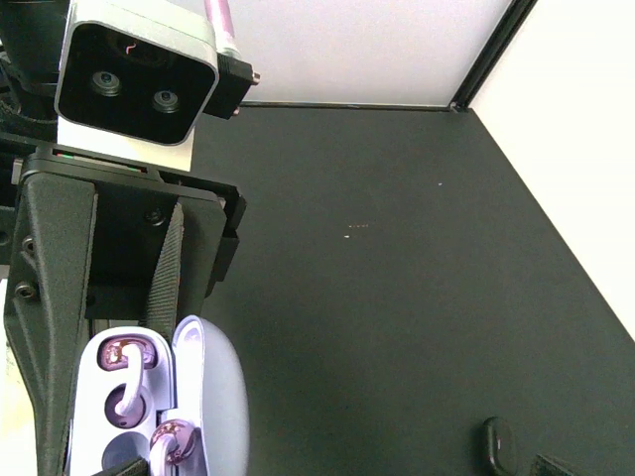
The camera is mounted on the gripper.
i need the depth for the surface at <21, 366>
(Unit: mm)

153 mm

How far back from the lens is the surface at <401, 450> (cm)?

45.6 cm

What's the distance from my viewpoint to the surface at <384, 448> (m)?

0.452 m

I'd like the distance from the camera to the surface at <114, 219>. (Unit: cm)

15.9 cm

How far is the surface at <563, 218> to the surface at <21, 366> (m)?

0.803 m

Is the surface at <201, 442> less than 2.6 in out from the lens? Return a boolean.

false

